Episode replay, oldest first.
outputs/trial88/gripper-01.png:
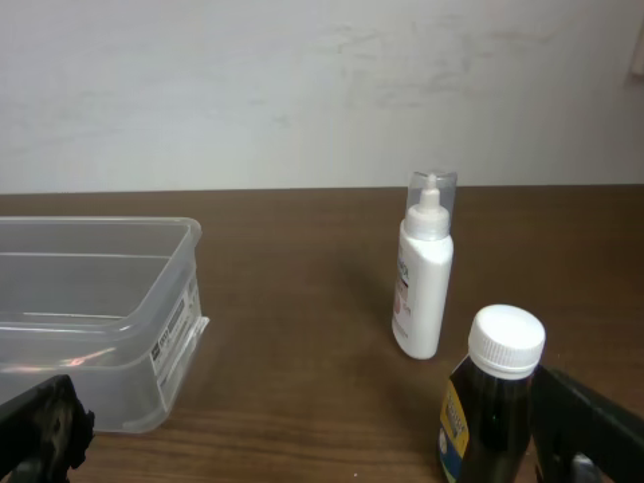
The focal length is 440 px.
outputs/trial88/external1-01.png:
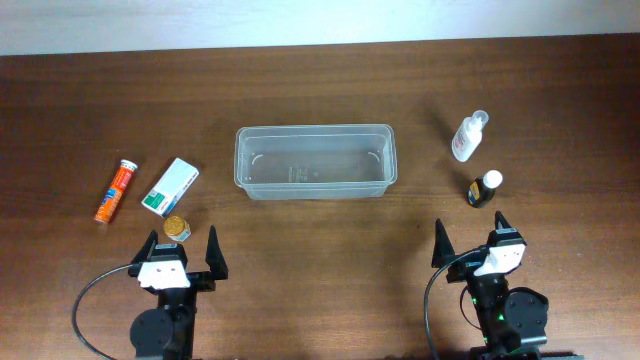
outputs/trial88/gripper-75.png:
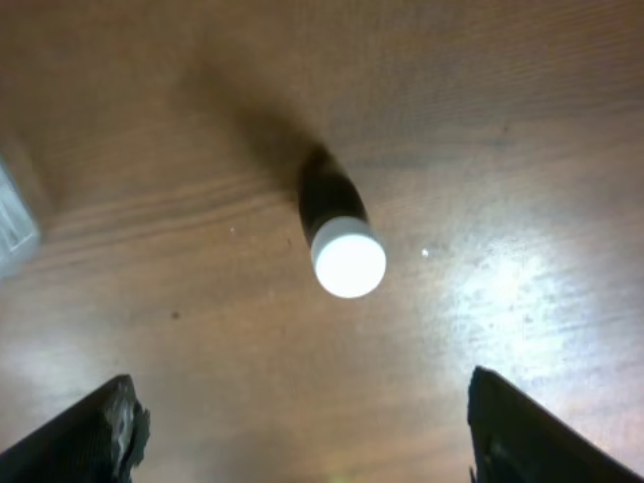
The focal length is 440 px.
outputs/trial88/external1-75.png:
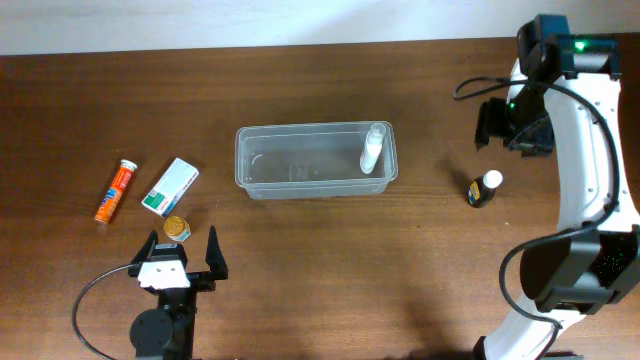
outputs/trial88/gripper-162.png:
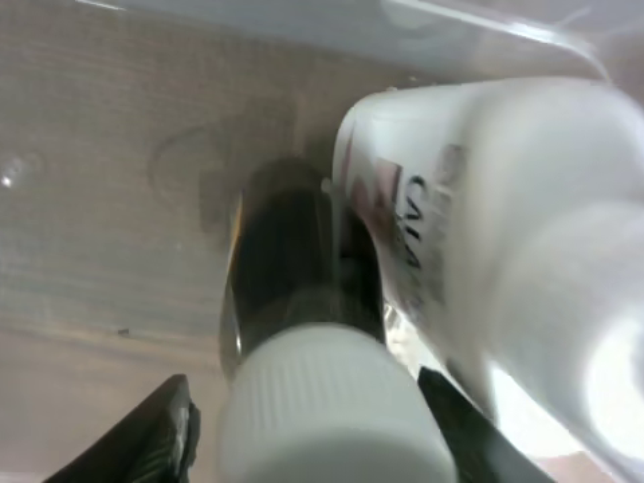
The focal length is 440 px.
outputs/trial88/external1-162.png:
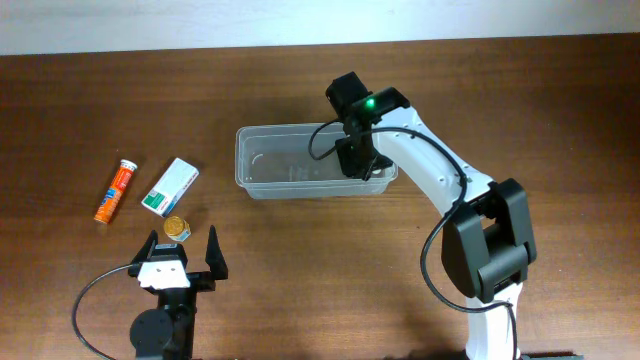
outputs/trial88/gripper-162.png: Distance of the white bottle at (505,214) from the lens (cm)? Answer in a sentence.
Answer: In camera coordinates, the white bottle at (505,214) has a depth of 7.9 cm.
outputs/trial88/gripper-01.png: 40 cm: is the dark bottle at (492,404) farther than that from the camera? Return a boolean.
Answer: False
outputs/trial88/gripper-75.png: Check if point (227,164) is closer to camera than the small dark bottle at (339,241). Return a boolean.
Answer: False
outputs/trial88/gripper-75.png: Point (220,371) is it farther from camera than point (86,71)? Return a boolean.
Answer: True
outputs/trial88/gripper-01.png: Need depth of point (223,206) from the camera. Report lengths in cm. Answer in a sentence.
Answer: The depth of point (223,206) is 58.7 cm.
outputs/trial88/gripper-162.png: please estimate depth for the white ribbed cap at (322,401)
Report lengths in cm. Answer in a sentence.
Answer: Seen from the camera, the white ribbed cap at (322,401) lies at a depth of 6.2 cm.
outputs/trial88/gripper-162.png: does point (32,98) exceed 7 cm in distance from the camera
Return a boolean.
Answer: True
